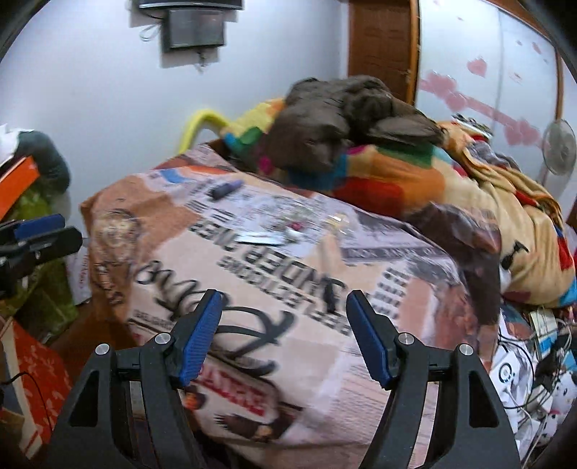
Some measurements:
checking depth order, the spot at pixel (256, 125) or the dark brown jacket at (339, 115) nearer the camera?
The dark brown jacket at (339, 115).

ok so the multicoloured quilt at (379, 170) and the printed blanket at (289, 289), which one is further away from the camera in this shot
The multicoloured quilt.

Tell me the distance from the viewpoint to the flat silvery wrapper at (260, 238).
35.7 centimeters.

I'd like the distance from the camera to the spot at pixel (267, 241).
35.2 centimeters.

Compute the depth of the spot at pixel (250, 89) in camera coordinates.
139.4 centimeters.

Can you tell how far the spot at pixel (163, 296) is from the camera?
30.3 centimeters.

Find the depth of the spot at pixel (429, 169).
42.5 centimeters.

